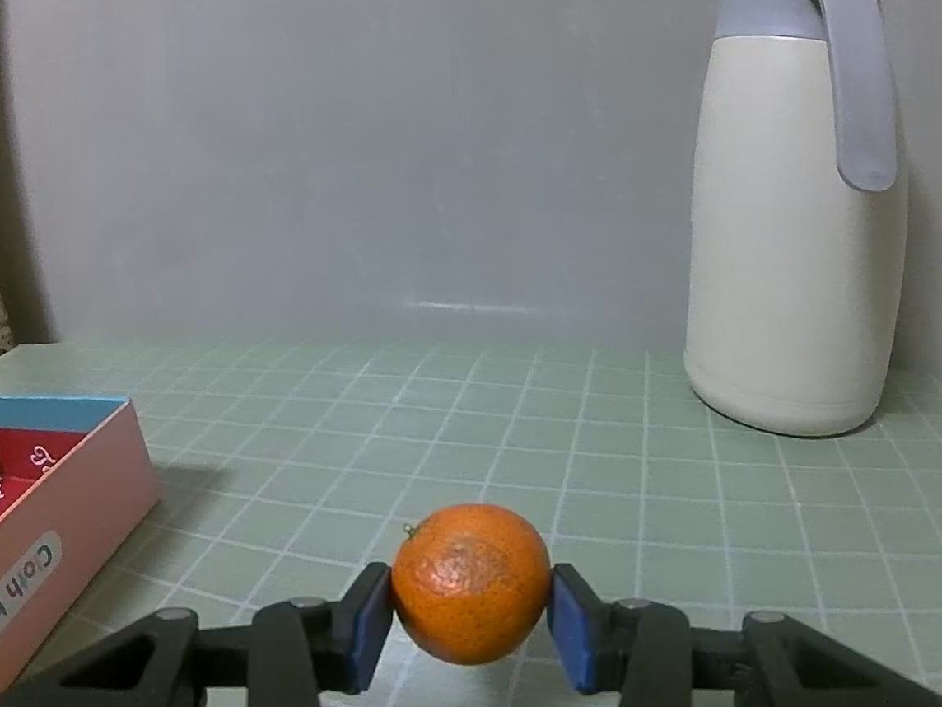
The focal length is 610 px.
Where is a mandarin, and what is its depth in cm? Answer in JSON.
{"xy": [471, 582], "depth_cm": 12.2}
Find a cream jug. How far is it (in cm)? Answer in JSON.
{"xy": [793, 200], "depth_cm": 24.7}
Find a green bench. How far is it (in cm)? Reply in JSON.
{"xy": [652, 465], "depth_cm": 29.6}
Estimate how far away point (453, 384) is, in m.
0.397
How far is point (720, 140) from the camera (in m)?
0.269
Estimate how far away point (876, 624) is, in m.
0.186
